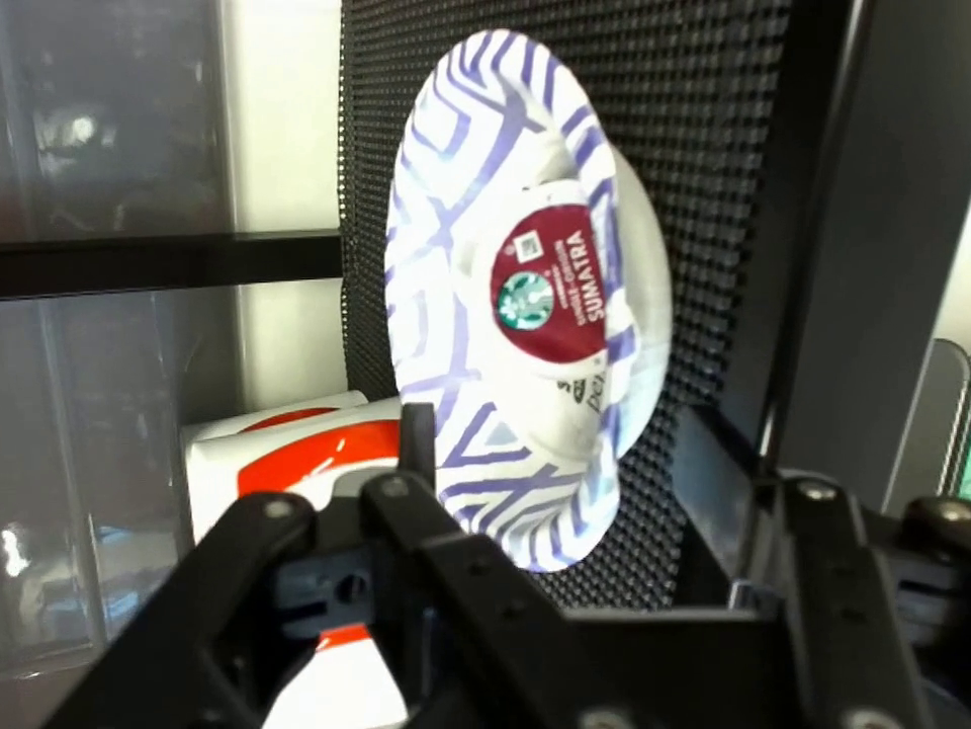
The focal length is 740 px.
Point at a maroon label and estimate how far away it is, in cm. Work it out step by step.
Location: (554, 327)
Edge pixels: (534, 213), (558, 364)
Span in pixels = √((558 - 534)² + (364 - 213)²) = 153 px
Physical span ≈ 3.7 cm
Distance = focal length · physical span / span in pixels = 740 · 3.7 / 153 = 17.9 cm
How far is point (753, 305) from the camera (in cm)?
16.7
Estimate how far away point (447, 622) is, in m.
0.09
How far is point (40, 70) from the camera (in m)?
0.37
